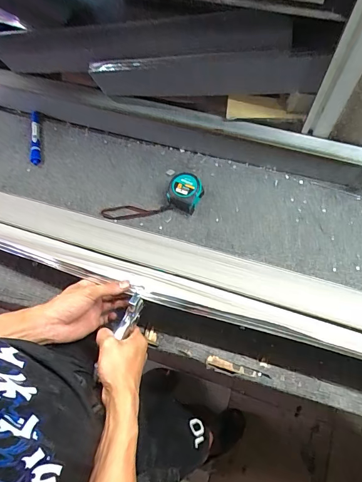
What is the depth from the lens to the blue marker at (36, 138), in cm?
72.2
